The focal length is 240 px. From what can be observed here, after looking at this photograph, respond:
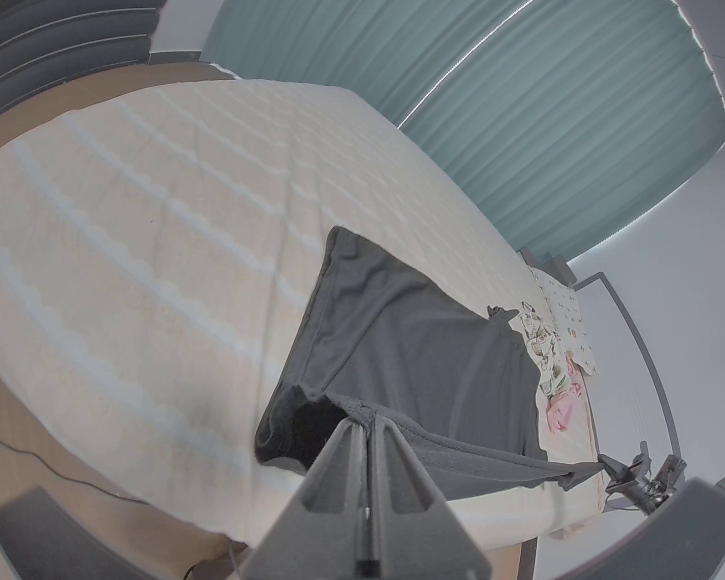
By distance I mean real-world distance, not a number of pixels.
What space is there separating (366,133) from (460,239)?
46.2cm

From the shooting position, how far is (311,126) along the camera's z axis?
0.48 metres

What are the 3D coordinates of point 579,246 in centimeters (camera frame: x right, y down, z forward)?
(184.7, -38.7, 155.8)

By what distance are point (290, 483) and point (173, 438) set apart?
92 mm

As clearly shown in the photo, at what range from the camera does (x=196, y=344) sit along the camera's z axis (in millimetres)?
153

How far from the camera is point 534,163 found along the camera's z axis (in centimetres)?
127.4

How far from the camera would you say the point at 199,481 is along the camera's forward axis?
0.363ft

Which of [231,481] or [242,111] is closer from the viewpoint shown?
[231,481]

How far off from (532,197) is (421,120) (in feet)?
3.15

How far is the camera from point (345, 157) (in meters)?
0.48

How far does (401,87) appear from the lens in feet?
3.97

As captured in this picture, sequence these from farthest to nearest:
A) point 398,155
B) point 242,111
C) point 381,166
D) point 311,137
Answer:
point 398,155
point 381,166
point 311,137
point 242,111

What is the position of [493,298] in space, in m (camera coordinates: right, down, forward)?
(0.364, 0.023, 0.606)

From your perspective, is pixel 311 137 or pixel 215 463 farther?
pixel 311 137

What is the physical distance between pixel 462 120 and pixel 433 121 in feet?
0.60

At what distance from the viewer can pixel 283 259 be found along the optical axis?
0.25 meters

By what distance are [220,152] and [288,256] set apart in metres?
0.19

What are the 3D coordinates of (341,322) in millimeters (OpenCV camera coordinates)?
(-23, 34, 249)

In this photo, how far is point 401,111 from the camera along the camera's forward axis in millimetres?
1304

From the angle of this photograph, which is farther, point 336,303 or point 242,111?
point 242,111

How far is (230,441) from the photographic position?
0.14 m

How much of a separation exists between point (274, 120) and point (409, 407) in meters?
0.55

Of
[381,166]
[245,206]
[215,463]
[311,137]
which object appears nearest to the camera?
[215,463]
